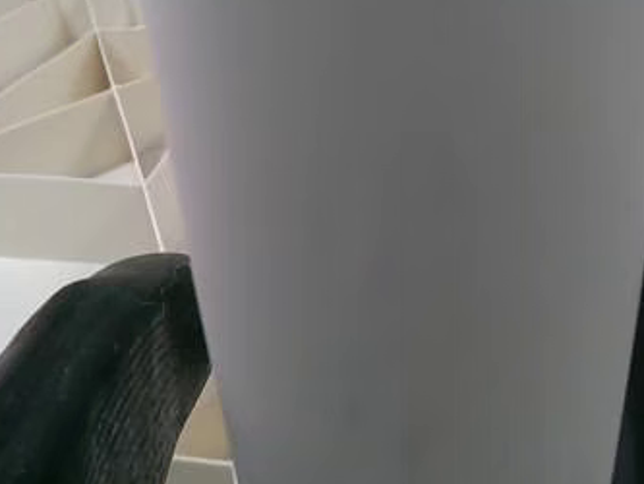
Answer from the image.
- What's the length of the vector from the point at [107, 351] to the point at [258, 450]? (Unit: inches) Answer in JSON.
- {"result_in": 0.6}
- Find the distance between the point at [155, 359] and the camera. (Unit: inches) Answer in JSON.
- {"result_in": 3.0}
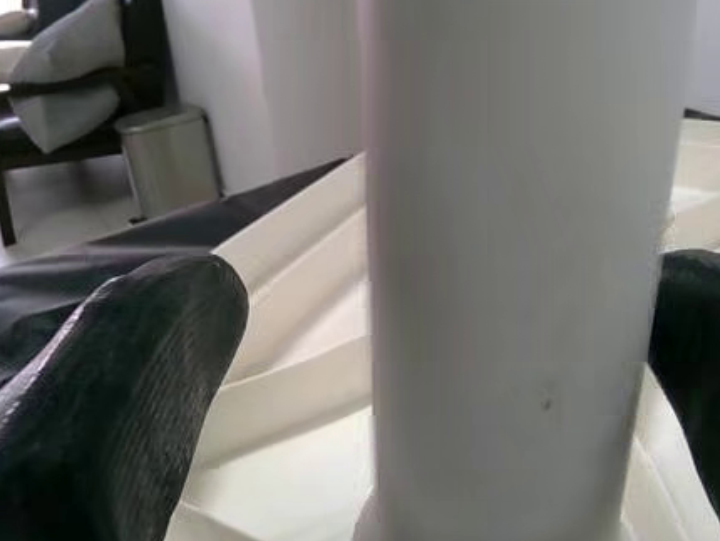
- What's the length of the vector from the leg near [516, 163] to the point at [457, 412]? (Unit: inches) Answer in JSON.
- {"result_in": 1.1}
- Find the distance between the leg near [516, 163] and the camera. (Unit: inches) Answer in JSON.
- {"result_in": 2.3}
